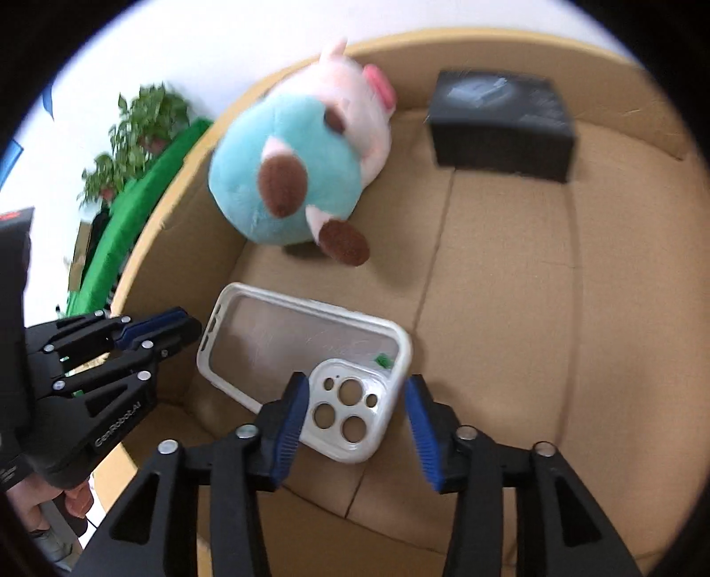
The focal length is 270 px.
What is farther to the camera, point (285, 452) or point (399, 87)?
point (399, 87)

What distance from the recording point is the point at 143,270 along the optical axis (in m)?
0.154

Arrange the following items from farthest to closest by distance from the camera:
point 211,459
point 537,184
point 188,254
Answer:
point 188,254 → point 537,184 → point 211,459

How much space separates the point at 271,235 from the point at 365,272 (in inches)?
2.47

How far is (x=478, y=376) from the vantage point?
0.126 m

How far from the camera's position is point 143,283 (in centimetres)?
15.5

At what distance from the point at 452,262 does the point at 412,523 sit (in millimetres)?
149

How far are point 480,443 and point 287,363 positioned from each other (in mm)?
130

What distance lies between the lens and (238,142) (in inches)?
4.79

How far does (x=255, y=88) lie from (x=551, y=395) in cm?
90.5

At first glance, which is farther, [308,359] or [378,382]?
[308,359]

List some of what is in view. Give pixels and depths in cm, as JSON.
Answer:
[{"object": "phone case", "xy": [306, 355], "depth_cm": 16.7}, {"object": "plush pig", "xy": [293, 173], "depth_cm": 10.6}]

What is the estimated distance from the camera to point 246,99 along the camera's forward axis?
0.532 meters

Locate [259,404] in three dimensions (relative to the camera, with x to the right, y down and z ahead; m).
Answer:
(-0.064, 0.065, 0.165)

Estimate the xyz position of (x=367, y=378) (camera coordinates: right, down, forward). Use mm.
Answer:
(6, 38, 143)

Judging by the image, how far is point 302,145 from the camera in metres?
0.121

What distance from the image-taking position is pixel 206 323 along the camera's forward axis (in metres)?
0.212

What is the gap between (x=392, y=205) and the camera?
185 mm
